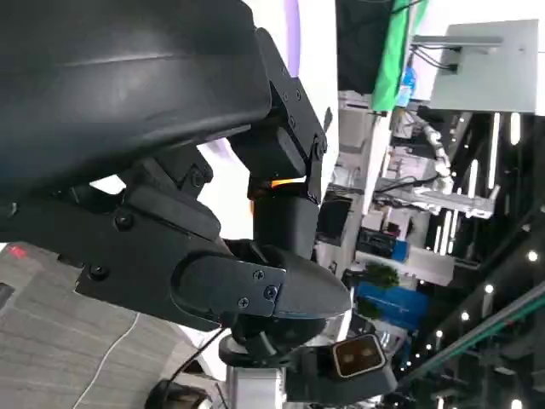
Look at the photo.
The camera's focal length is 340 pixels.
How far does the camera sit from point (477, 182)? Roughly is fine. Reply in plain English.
The distance between the lens and point (477, 182) is 185 in.

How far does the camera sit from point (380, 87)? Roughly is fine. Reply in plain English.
The distance between the lens and point (380, 87) is 38 in.

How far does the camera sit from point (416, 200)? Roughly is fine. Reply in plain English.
The distance between the lens and point (416, 200) is 93 in.

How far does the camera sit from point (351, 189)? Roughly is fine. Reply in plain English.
The distance between the lens and point (351, 189) is 92 in.

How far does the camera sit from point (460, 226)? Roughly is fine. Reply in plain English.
The distance between the lens and point (460, 226) is 186 in.

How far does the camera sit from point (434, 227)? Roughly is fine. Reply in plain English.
The distance between the lens and point (434, 227) is 190 in.

